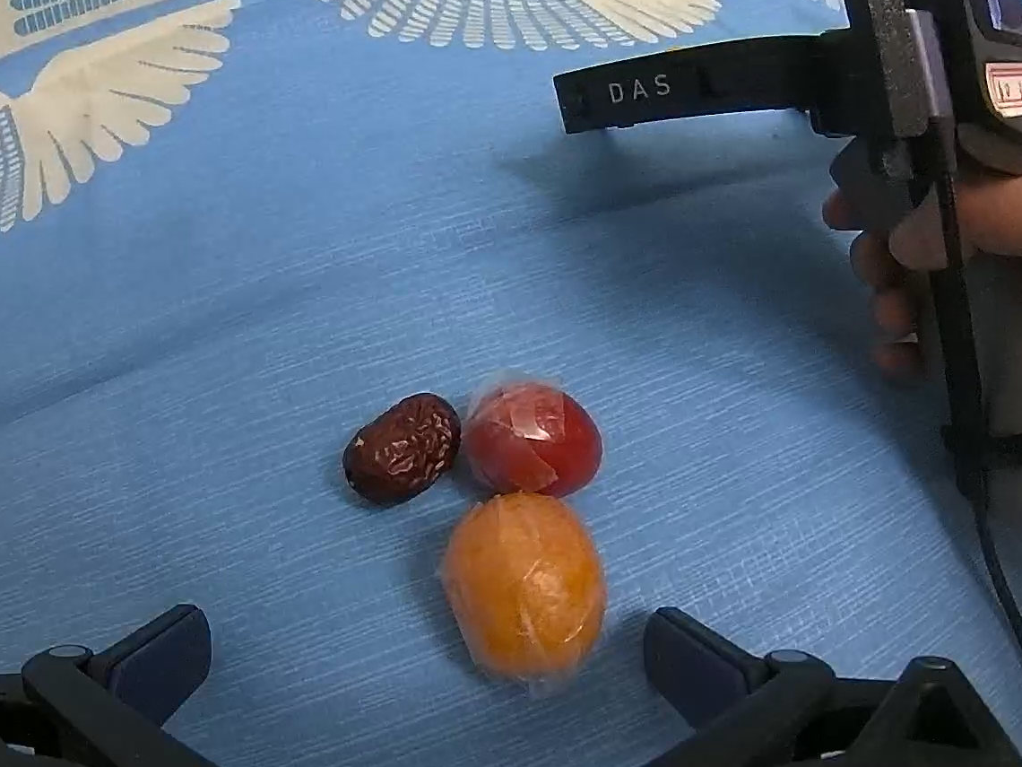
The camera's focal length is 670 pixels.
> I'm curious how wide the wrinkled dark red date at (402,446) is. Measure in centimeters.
2.2 centimeters
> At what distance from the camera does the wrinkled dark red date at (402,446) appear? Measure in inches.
6.3 inches
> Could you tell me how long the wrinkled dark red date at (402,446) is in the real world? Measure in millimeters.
32 millimeters
